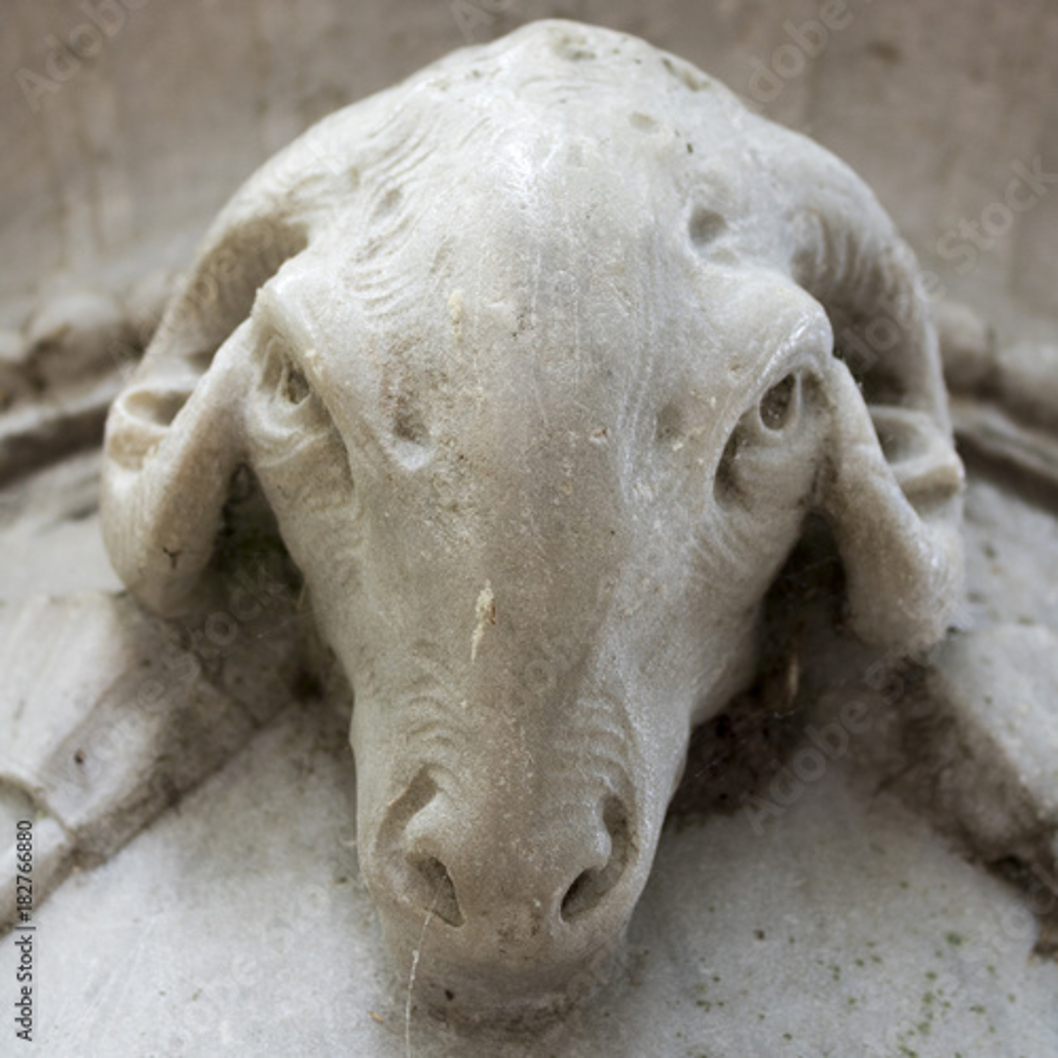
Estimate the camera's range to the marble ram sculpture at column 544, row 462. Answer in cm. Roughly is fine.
40 centimetres
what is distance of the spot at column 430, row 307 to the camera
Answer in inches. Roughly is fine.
16 inches
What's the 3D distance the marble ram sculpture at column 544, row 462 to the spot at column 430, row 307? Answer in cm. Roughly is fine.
4 centimetres
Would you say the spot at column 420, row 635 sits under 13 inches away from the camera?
No
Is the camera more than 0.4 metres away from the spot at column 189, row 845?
Yes
